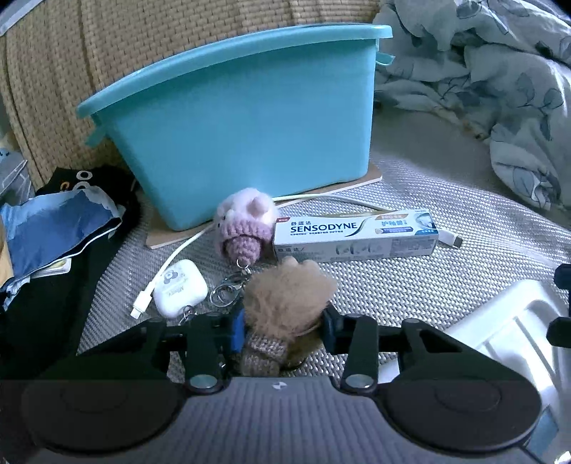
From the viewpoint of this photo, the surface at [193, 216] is 24.2 centimetres away.
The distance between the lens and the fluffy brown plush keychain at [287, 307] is 12.7 centimetres.
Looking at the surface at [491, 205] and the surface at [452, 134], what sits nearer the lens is the surface at [491, 205].
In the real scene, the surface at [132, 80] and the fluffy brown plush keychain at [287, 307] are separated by 16.9 centimetres, point to point.
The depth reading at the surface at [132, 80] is 13.1 centimetres.
